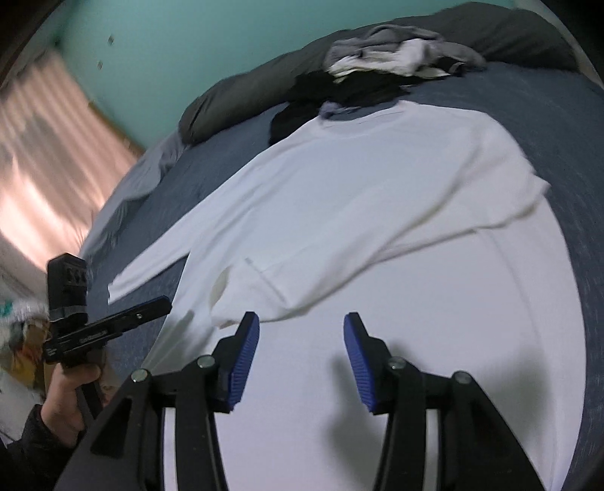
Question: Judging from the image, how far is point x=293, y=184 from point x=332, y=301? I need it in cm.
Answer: Just about 19.6 centimetres.

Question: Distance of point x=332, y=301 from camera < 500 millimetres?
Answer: yes

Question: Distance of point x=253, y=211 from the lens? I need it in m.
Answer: It's 0.330 metres away.

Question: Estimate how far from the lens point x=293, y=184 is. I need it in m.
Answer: About 0.324 metres.

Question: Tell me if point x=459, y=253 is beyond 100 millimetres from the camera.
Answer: yes

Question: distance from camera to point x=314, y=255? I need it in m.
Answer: The depth is 0.228 metres.

